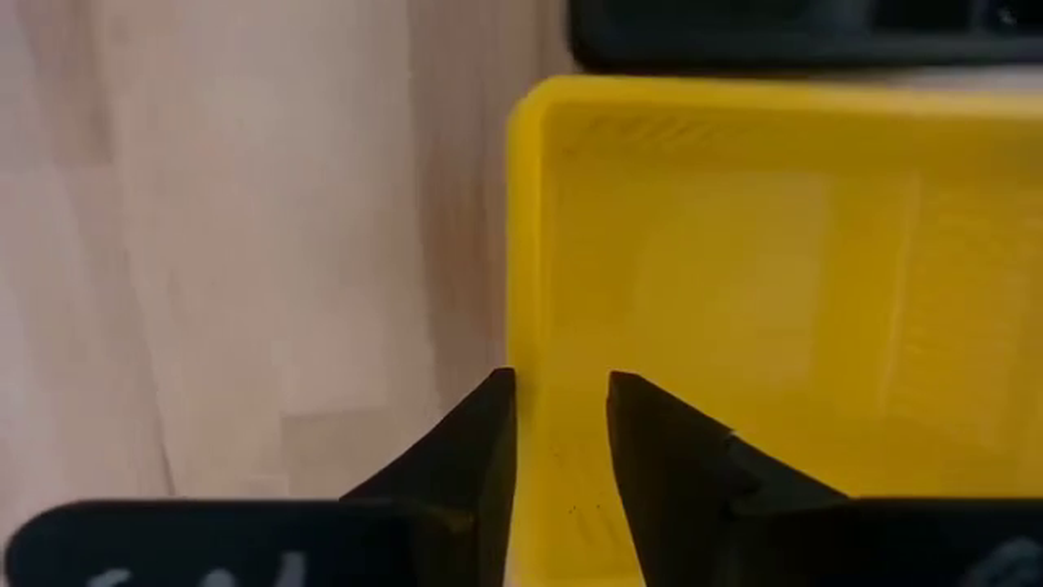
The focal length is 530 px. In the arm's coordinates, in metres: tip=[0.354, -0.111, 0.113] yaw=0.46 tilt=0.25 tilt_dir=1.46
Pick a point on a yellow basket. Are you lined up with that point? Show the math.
Yellow basket: pixel (776, 233)
Going straight down, the gripper lands at: (507, 297)
Offset right in the picture ≈ 0.096 m
Offset up in the picture ≈ 0.029 m
Picture right, in the arm's axes = (cos(yaw), sin(yaw)) = (cos(0.46), sin(0.46)) = (0.896, 0.444)
Picture up, in the arm's axes = (-sin(yaw), cos(yaw)) = (-0.444, 0.896)
Move = offset right × picture right + offset up × picture up = 0.096 × (0.896, 0.444) + 0.029 × (-0.444, 0.896) = (0.073, 0.069) m
Target = tip + move = (0.354, -0.111) + (0.073, 0.069) = (0.427, -0.042) m
Distance to move = √(0.073² + 0.069²) = 0.100 m
Lined up (within 0.02 m)? 0.100 ≥ 0.02, so no
